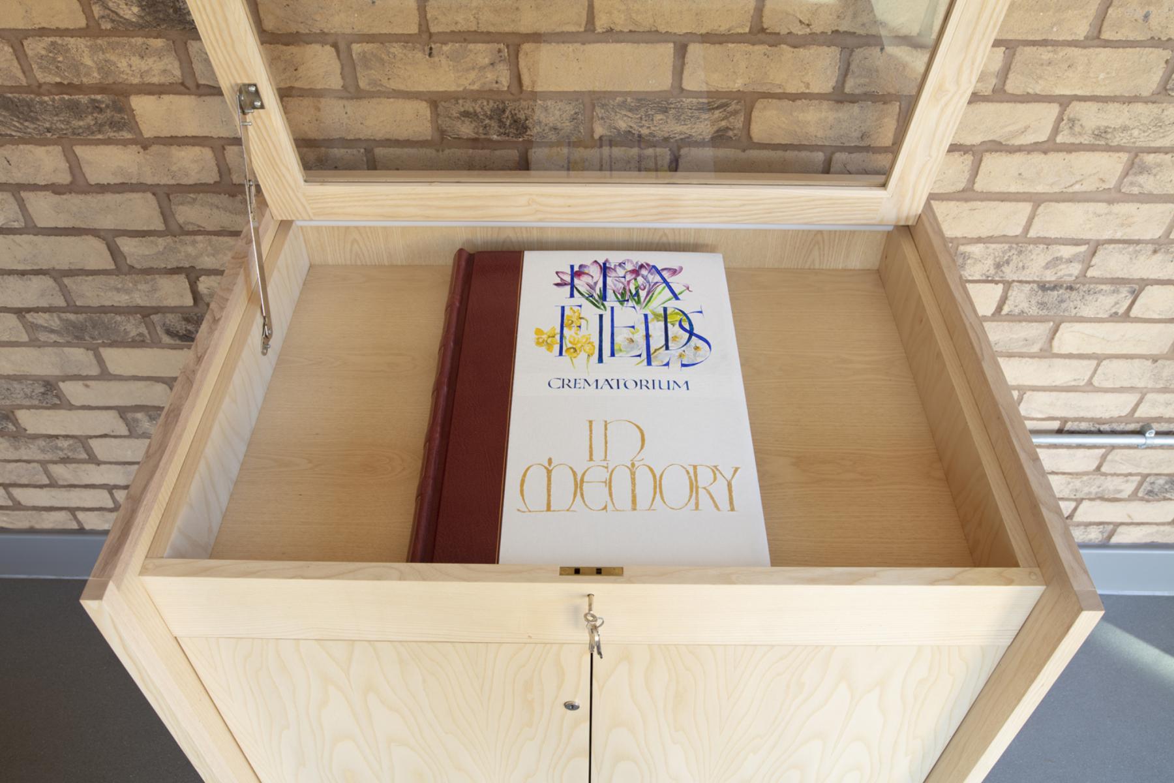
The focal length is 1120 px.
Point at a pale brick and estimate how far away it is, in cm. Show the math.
Location: (104, 60)
Endpoints: (29, 58), (179, 64)
Apparent span = √((179 − 29)² + (64 − 58)²) = 150 px
Real span ≈ 20.8 cm
Depth = focal length × real span / apparent span = 1120 × 20.8 / 150 = 155.3 cm
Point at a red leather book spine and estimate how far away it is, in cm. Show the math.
Location: (440, 412)
Endpoints: (419, 560), (464, 250)
Apparent span = √((464 − 419)² + (560 − 250)²) = 313 px
Real span ≈ 34.6 cm
Depth = focal length × real span / apparent span = 1120 × 34.6 / 313 = 123.8 cm
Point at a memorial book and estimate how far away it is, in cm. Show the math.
Location: (588, 415)
Endpoints: (437, 377), (754, 458)
Apparent span = √((754 − 437)² + (458 − 377)²) = 327 px
Real span ≈ 36.1 cm
Depth = focal length × real span / apparent span = 1120 × 36.1 / 327 = 123.6 cm
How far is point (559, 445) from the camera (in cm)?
120.6
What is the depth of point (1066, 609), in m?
1.01
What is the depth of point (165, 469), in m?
1.09
